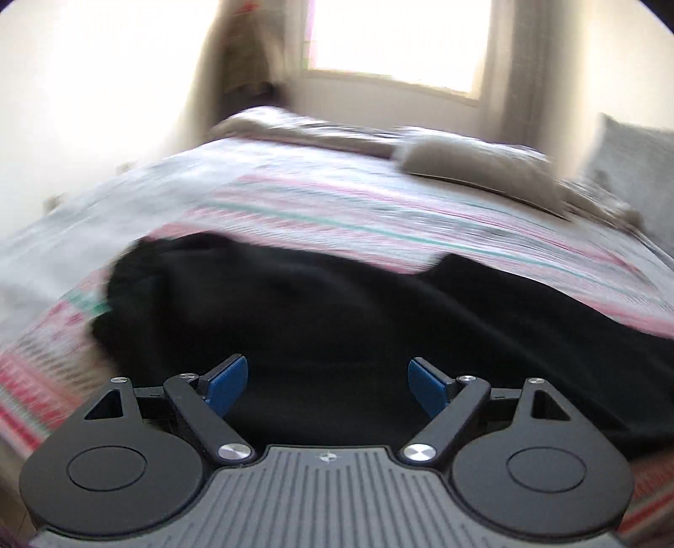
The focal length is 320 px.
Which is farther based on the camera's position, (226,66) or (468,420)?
(226,66)

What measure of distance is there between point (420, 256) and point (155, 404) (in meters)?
0.392

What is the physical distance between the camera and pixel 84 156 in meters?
1.018

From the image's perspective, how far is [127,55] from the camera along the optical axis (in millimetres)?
1010

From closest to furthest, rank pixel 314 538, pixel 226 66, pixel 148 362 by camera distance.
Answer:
pixel 314 538 < pixel 148 362 < pixel 226 66

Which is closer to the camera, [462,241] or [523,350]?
[523,350]

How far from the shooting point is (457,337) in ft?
0.831

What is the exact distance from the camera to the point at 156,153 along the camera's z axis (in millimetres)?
1569

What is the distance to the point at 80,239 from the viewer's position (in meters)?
0.349

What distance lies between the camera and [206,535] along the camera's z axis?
0.037m

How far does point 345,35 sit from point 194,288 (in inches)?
110.94

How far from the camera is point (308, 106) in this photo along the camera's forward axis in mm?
2300

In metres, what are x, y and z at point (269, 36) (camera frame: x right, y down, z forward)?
(-0.419, -1.890, 1.770)

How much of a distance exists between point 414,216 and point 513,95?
7.759ft

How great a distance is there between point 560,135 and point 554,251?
2.187 metres

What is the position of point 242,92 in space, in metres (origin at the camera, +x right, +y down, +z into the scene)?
(-0.616, -1.462, 1.968)

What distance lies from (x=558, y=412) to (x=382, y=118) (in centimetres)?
266.1

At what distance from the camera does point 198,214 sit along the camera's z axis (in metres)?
0.461

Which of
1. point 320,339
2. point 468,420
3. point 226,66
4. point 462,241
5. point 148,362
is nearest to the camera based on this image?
point 468,420

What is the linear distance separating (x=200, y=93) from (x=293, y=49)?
85.5 cm

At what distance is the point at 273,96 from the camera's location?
207.1 centimetres

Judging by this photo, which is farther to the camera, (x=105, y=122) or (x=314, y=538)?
(x=105, y=122)

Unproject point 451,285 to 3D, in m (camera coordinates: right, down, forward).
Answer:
(0.141, -0.004, 0.333)
